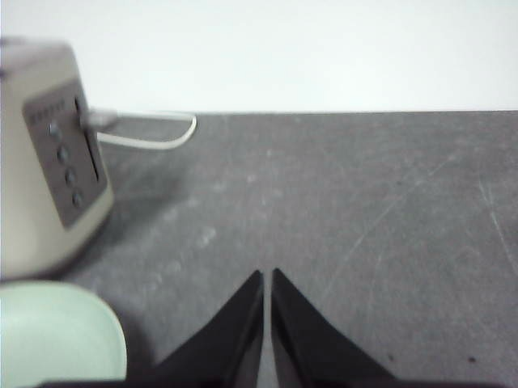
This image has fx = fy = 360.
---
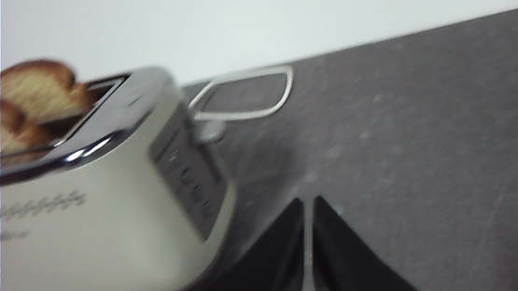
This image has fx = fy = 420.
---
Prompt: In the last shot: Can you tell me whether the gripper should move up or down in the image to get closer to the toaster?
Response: Down.

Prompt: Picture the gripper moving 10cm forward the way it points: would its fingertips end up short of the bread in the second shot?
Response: Yes.

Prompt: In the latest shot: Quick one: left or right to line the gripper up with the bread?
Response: Left.

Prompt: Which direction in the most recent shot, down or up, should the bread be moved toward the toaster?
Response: Down.

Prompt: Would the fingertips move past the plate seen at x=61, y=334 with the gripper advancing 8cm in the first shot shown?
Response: No.

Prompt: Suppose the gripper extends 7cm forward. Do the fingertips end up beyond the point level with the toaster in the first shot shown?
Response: No.

